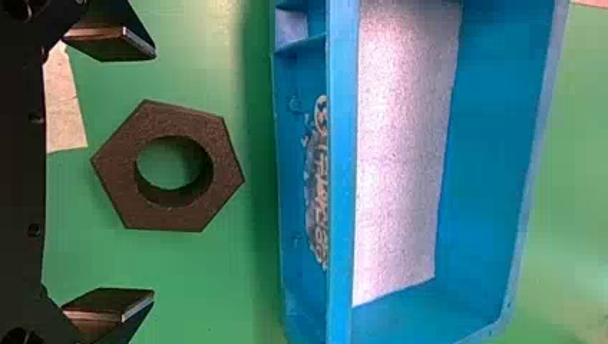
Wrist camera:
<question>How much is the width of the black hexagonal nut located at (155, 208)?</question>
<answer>8.4 cm</answer>
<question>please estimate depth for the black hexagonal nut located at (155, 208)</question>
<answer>21.0 cm</answer>
